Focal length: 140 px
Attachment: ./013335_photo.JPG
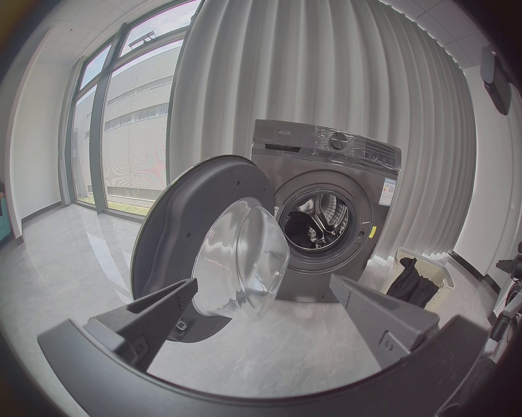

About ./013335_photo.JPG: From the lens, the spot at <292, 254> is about 23.3 inches away.
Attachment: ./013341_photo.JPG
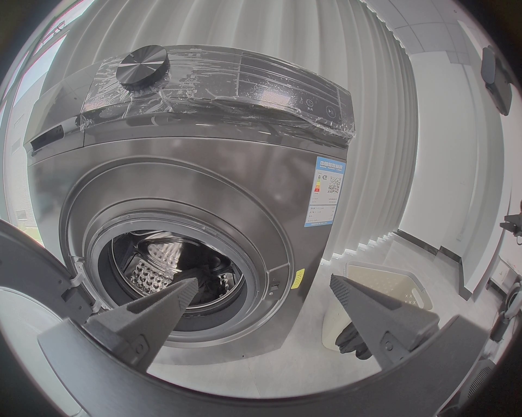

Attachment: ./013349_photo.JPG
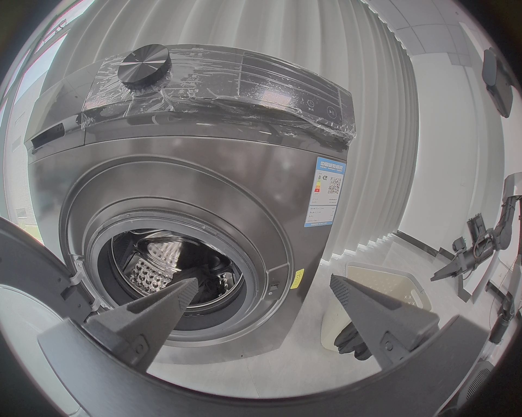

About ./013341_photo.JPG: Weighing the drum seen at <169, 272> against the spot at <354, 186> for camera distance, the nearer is the drum seen at <169, 272>.
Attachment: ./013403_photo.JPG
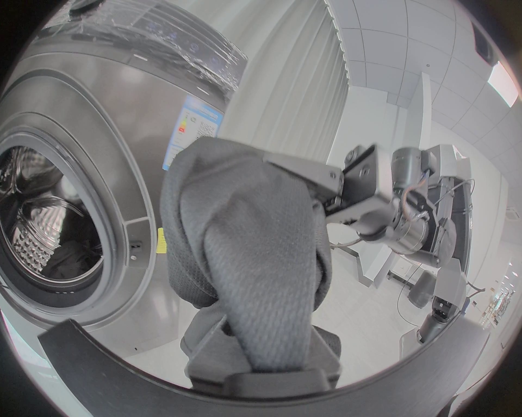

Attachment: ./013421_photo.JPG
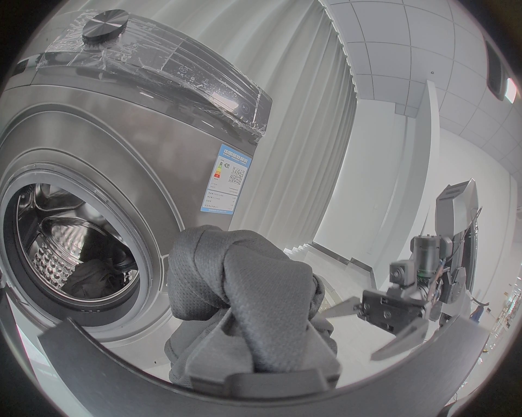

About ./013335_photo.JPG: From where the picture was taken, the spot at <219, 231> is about 9.0 inches away.
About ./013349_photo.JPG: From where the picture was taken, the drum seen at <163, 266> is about 18.5 inches away.
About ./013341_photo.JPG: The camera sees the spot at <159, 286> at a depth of 16.0 inches.
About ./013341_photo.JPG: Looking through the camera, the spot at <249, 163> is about 6.3 inches away.
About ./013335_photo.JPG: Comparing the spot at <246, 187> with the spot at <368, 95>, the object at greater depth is the spot at <368, 95>.
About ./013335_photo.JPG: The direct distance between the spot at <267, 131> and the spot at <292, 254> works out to 19.7 inches.
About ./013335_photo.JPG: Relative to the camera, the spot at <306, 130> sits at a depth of 16.8 inches.
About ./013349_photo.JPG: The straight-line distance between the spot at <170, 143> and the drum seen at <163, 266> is 21.4 inches.
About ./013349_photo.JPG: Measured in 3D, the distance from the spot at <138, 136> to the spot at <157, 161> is 1.4 inches.
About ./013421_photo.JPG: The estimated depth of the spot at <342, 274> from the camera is 62.1 inches.
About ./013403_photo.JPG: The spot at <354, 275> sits 55.3 inches from the camera.
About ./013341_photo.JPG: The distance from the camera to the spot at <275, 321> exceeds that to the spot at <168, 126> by 7.4 inches.
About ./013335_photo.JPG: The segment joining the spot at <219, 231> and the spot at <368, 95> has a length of 48.4 inches.
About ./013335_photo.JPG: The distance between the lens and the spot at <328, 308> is 24.9 inches.
